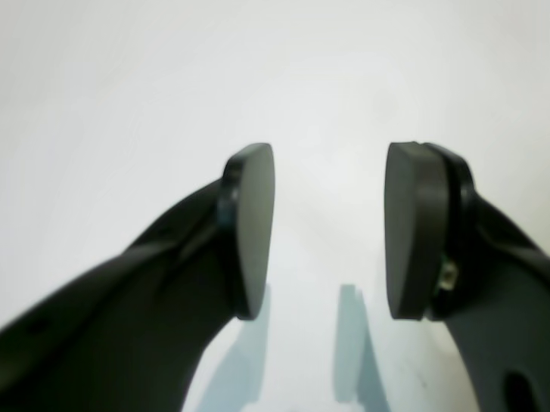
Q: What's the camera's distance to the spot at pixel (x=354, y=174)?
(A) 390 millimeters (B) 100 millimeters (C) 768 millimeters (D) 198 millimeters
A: D
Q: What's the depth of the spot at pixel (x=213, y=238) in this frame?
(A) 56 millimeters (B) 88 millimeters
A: B
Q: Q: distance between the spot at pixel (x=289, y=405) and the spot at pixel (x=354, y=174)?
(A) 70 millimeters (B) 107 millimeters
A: B
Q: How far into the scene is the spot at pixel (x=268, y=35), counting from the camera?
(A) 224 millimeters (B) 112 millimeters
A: A
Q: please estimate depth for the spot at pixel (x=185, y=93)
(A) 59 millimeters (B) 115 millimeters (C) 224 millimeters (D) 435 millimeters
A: C
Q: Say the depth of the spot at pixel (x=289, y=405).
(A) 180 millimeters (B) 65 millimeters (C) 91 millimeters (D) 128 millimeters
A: A
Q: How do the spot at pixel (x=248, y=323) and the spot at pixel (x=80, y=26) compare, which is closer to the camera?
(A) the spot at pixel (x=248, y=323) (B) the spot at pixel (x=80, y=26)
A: A
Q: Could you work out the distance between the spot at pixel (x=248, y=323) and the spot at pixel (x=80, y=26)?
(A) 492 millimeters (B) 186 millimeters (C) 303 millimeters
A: B
